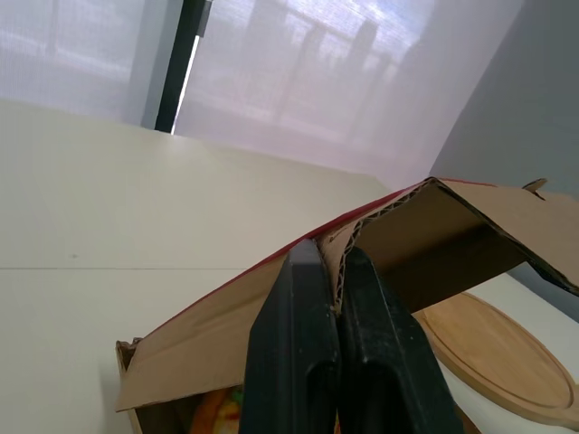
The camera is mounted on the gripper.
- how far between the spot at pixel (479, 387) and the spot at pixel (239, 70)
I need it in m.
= 0.733
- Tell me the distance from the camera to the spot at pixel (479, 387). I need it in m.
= 0.333
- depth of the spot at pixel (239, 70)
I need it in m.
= 0.791
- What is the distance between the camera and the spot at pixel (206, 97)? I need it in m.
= 0.795
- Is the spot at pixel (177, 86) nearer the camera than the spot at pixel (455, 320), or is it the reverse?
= spot at pixel (455, 320)
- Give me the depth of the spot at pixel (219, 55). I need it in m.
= 0.760
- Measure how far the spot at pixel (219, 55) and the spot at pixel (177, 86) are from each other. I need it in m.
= 0.113
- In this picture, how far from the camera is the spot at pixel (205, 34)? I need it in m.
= 0.729
